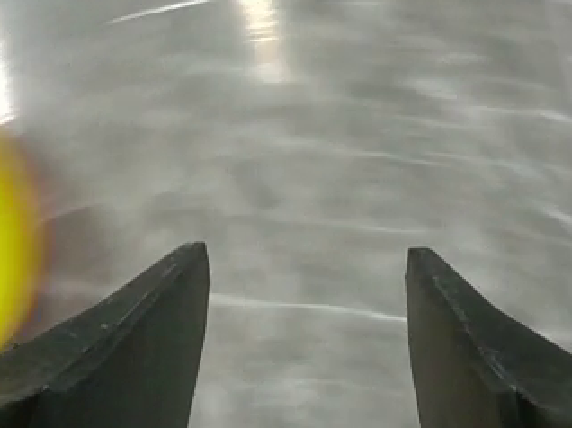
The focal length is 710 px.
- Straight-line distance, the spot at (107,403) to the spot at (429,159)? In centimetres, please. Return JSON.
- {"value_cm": 26.7}
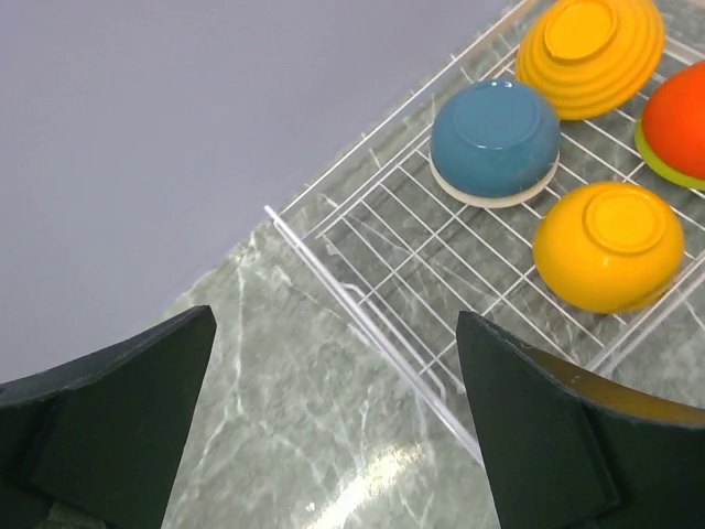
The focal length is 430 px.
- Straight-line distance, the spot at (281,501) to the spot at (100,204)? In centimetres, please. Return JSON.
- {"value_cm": 31.5}
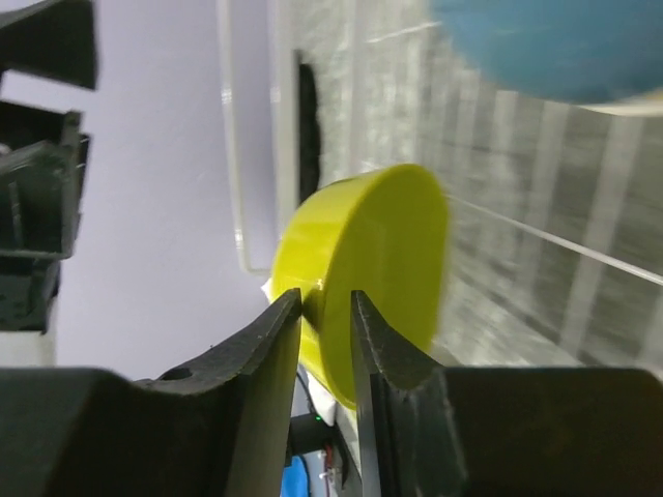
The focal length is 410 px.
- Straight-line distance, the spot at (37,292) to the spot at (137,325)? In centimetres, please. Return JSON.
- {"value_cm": 54.7}
